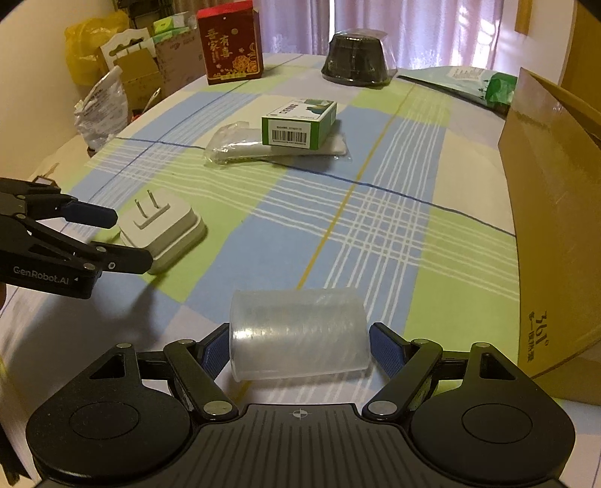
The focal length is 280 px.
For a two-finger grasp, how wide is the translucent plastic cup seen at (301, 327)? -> 4 centimeters.
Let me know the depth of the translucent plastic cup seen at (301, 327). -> 12 centimeters.
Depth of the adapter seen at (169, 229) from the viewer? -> 19 centimeters.
